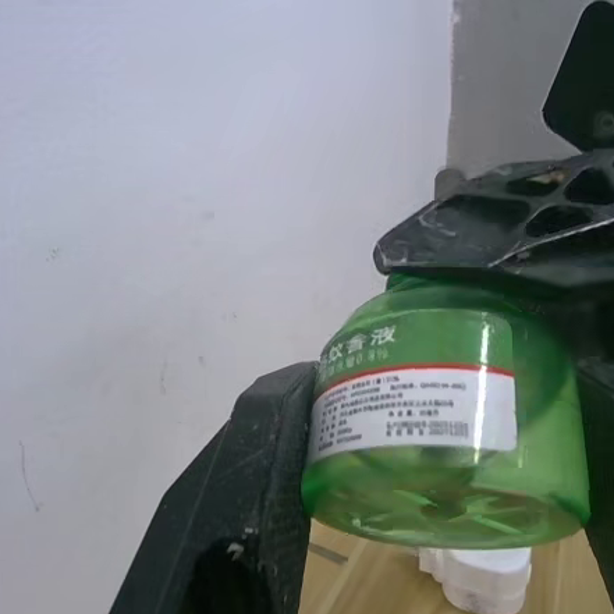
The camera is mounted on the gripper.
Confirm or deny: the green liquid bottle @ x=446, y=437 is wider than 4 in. No
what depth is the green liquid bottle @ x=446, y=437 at The camera is 2.6 in from the green liquid bottle @ x=446, y=437.
